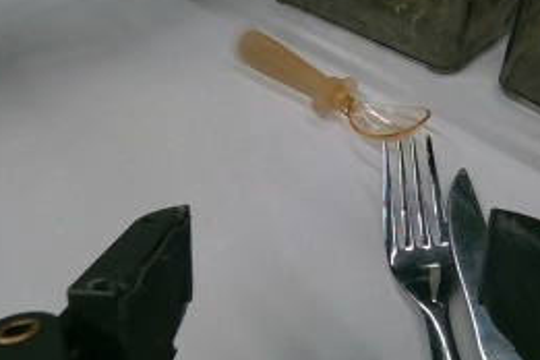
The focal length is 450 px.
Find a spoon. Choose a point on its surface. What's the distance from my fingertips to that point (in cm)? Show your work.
Where the fingertips would meet: pixel (326, 235), depth ≈ 11.2 cm
Spoon: pixel (383, 123), depth ≈ 20.9 cm
Ahead = object depth − fingertip depth = 20.9 − 11.2 = 9.7 cm
Right of the fingertips ≈ 3.5 cm
Down from the fingertips ≈ -4.5 cm
Distance = √(ahead² + right² + down²) = √(9.7² + 3.5² + (-4.5)²) = 11.3 cm
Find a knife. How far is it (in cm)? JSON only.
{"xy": [466, 218], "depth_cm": 16.5}
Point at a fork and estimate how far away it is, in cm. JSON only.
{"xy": [418, 245], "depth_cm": 16.4}
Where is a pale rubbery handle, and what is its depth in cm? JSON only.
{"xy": [265, 54], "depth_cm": 24.1}
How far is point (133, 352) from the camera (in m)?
0.068
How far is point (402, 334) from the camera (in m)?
0.146
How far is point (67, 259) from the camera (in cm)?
18.7
